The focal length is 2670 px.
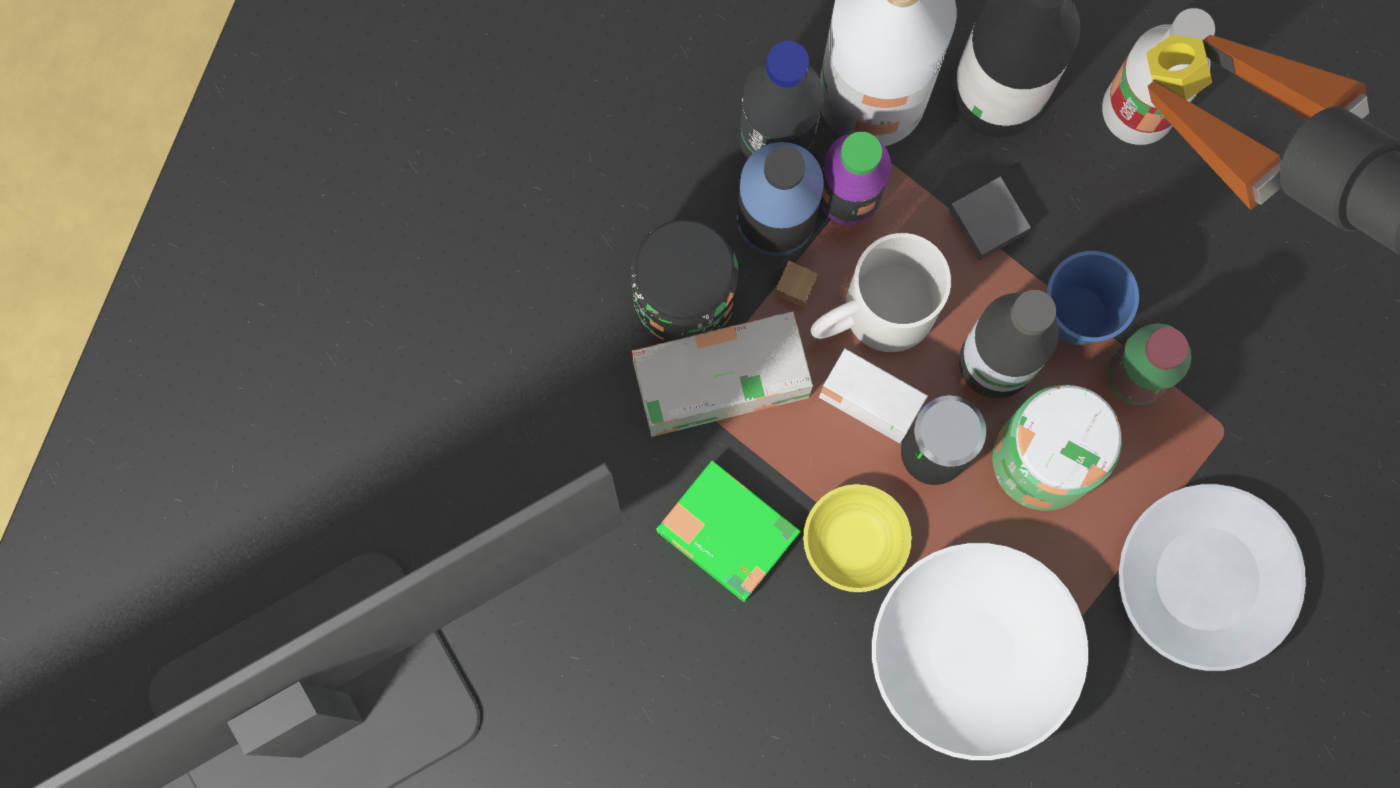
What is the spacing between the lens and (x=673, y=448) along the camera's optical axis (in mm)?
2105

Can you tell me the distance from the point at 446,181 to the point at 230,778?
499 millimetres

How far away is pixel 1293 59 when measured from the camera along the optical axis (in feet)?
7.066

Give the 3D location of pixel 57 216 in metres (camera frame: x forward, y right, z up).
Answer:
(2.761, -0.664, 0.184)

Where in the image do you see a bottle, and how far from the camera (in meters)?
(1009, 343), 1.944 meters

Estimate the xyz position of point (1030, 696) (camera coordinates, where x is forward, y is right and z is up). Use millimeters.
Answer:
(2066, 256, -234)

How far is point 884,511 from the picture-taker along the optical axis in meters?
2.086

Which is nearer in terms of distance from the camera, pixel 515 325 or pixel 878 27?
pixel 878 27

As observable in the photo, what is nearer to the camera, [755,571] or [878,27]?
[878,27]

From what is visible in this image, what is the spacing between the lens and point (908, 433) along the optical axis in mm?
2038

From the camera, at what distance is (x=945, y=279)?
2.018m

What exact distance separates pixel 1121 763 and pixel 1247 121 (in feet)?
1.718

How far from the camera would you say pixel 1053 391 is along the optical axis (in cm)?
196.9

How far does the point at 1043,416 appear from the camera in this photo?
196.6cm

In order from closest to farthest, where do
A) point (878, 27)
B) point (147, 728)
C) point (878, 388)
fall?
point (147, 728), point (878, 27), point (878, 388)

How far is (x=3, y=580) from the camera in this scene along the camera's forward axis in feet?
6.847

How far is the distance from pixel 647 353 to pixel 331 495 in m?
0.278

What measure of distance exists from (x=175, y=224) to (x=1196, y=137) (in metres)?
0.836

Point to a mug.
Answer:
[893,294]
